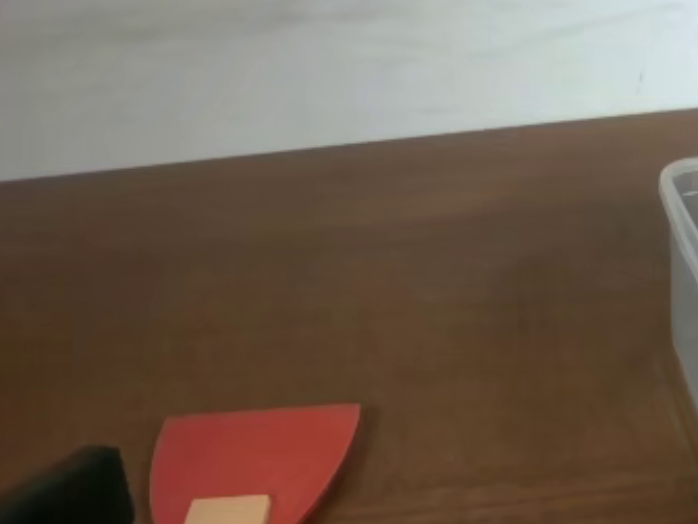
1. Say the depth of pixel x=165, y=154. (Unit: inches) Digits only.
26
2. Is pixel x=426, y=398 less than 5.7 in away from where the picture was taken?
No.
3. What's the straight distance from pixel x=426, y=398 over to pixel x=165, y=154 in inches? Digits only.
16
4. How far is pixel x=435, y=450 from where the picture was taken in inches? Digits only.
12
5. Using depth, how far is pixel x=561, y=377 from pixel x=379, y=161 in inches? Digits only.
12
6. Can you tell if pixel x=379, y=161 is closer to the camera than pixel x=435, y=198?
No.
7. How far is pixel x=561, y=377 from where the picture was taken in inches? Digits only.
13
